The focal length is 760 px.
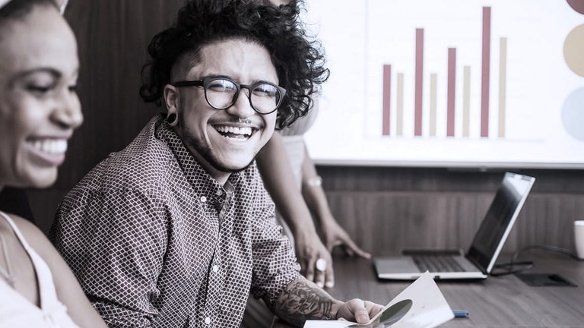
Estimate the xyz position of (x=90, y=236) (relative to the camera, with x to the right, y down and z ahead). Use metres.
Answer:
(-0.36, 0.13, 1.34)

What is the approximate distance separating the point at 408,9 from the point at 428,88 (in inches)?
11.6

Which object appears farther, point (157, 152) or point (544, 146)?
point (544, 146)

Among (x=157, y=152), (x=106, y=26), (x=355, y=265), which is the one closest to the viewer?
(x=157, y=152)

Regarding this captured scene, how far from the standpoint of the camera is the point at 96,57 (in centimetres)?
275

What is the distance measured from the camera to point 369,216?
9.03 feet

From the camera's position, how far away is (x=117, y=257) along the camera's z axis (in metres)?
1.32

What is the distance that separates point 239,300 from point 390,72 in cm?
140

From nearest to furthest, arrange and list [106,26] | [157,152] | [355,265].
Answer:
[157,152], [355,265], [106,26]

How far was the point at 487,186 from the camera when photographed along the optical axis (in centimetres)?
284

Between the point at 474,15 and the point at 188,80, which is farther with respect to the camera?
the point at 474,15

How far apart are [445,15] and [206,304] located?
165 cm

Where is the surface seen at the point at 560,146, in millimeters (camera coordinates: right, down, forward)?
(963, -61, 2776)

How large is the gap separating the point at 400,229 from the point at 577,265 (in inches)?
25.9

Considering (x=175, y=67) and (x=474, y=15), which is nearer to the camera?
(x=175, y=67)

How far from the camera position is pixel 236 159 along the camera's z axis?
160 cm

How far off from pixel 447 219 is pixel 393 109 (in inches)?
17.3

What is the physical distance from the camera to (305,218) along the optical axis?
222cm

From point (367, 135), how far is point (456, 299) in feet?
3.66

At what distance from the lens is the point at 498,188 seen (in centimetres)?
263

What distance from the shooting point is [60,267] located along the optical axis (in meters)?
1.09

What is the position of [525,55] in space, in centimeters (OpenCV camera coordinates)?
(84, -39, 277)

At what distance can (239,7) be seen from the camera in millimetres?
1649
